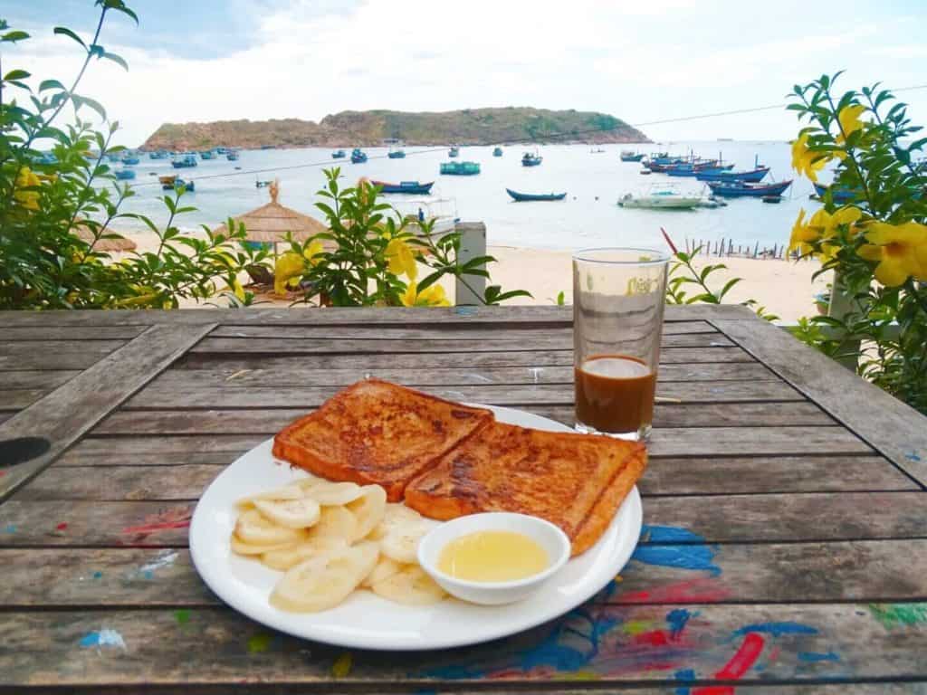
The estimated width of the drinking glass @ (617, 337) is 6.0 cm.
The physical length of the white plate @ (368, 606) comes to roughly 20.7 cm.
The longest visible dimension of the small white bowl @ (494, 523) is 8.0 cm.
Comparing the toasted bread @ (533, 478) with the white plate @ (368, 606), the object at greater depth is the toasted bread.
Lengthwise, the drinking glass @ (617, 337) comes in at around 13.2 cm.
